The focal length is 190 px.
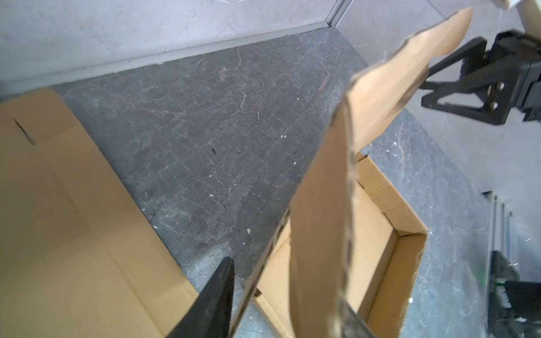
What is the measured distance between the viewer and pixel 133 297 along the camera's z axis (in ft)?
0.63

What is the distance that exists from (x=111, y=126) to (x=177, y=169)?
0.10 m

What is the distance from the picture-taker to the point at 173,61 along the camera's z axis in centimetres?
32.6

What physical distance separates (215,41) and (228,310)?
45.3 centimetres

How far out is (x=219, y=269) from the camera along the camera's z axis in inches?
3.19

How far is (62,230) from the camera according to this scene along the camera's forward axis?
7.51 inches

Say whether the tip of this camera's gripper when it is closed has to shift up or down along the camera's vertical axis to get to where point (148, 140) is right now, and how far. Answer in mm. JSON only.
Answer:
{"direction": "up", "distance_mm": 75}

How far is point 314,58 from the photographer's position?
0.51 metres

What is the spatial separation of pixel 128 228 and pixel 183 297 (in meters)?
0.09

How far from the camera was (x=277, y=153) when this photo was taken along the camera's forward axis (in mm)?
334

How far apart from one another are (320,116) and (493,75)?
10.08 inches

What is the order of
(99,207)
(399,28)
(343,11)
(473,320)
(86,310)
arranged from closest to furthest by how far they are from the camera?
(86,310), (99,207), (473,320), (399,28), (343,11)

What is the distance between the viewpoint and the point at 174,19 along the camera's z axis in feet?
1.03

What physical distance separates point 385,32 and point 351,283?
678mm

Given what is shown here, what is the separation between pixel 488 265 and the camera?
1.442 ft

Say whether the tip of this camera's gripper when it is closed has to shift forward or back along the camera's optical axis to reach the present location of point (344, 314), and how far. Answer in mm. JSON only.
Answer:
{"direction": "back", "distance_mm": 37}

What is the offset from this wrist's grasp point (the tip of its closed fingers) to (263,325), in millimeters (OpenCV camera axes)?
(-8, 133, 131)

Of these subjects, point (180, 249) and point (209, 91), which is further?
point (209, 91)

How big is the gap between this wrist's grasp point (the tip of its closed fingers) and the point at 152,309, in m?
0.18

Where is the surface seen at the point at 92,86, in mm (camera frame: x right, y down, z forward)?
(-244, -94, 259)

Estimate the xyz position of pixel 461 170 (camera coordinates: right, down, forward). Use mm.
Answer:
(617, 32, 609)

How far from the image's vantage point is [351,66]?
57.0 cm

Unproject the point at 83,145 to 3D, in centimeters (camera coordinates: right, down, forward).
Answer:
(-22.0, -1.5, 22.3)

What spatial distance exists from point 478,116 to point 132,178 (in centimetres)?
41.8

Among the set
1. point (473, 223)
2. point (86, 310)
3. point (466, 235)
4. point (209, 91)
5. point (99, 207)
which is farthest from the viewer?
point (473, 223)

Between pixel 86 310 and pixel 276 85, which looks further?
pixel 276 85

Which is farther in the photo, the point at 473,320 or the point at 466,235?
the point at 466,235
